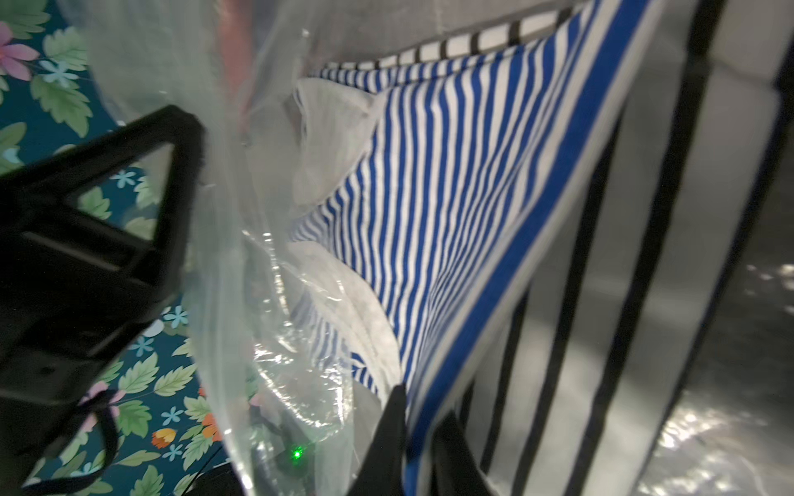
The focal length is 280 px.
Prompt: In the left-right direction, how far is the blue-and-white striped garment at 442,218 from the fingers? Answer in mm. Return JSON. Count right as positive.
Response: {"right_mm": 19}

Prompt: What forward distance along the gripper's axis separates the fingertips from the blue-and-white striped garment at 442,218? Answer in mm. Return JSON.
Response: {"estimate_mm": 72}

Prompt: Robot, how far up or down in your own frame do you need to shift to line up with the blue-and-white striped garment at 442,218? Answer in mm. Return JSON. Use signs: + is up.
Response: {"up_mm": 35}

